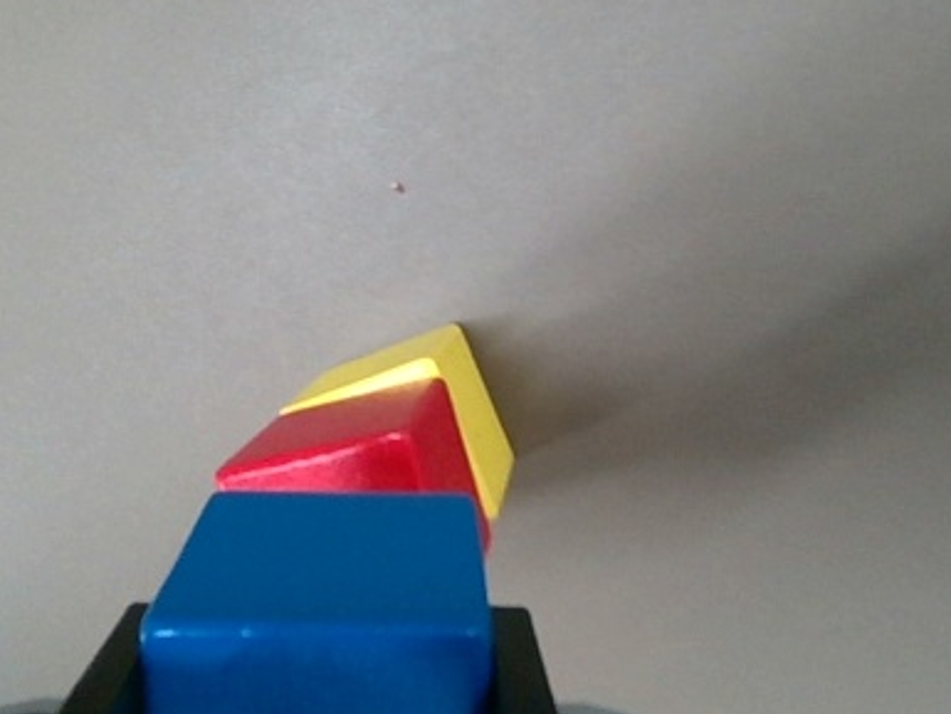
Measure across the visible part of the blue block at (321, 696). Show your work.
Real size ≈ 4.7 cm
Opposite edges: (144, 696), (487, 696)
Size in pixels = 487 − 144 = 343 px
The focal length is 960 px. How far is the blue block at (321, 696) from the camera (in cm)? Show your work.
Depth = focal length × real size / size in pixels = 960 × 4.7 / 343 = 13.2 cm
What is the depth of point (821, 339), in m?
0.283
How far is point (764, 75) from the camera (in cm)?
27.3
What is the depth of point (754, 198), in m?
0.280
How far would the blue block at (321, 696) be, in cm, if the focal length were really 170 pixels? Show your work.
Depth = focal length × real size / size in pixels = 170 × 4.7 / 343 = 2.3 cm
